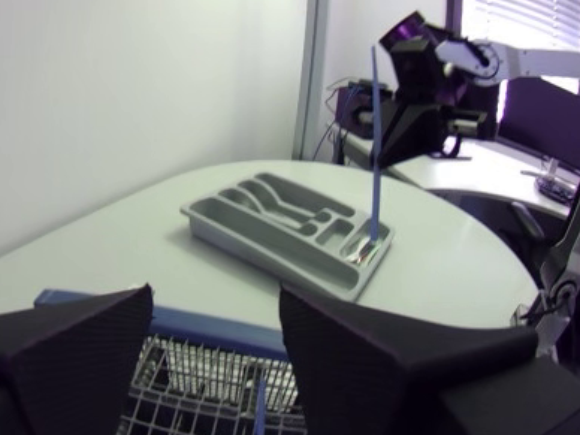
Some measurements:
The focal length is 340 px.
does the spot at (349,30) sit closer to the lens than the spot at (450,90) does No.
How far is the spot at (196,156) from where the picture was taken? 96.4 centimetres.
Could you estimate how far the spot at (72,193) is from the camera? 61.1 centimetres.
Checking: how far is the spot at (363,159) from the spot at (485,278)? 85.1 centimetres.
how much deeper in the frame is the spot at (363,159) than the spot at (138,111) 68.5 centimetres.
